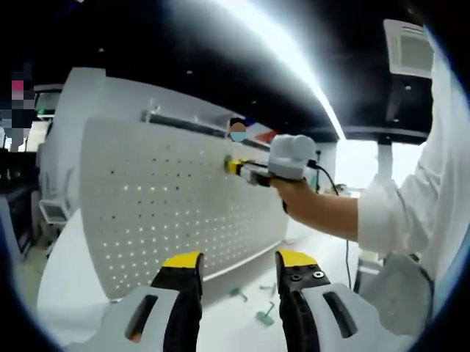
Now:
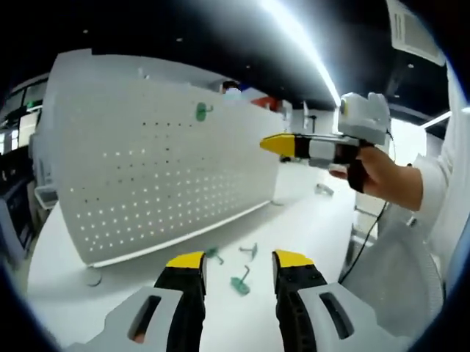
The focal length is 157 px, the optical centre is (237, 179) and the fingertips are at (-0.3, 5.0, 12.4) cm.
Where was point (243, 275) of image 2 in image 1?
[268, 309]
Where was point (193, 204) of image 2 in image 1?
[210, 242]
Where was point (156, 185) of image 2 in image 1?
[176, 223]
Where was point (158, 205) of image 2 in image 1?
[177, 242]
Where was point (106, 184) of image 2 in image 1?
[130, 218]
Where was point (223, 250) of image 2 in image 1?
[245, 288]
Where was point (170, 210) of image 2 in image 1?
[187, 248]
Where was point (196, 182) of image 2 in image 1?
[214, 221]
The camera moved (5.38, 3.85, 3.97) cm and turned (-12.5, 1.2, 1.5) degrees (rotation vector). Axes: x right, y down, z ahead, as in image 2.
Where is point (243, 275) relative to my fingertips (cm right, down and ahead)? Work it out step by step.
In image 1: (268, 309)
Lens distortion: too large to triangulate
Depth by eye ≈ 27.4 cm
Right of the camera ≈ 1.3 cm
Down from the camera ≈ 19.4 cm
From the fingertips = (right, down, depth) - fingertips = (1.3, 19.4, 27.4) - (-0.3, 5.0, 12.4) = (1.6, 14.4, 15.0) cm
Would closing now pinch that exact spot? no
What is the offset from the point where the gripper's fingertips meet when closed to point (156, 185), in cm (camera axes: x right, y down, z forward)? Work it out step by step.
In image 1: (176, 223)
Lens distortion: too large to triangulate
Depth by eye ≈ 28.9 cm
Right of the camera ≈ -16.4 cm
Down from the camera ≈ 1.3 cm
From the fingertips = (right, down, depth) - fingertips = (-16.4, 1.3, 28.9) - (-0.3, 5.0, 12.4) = (-16.1, -3.7, 16.5) cm
Would closing now pinch that exact spot? no
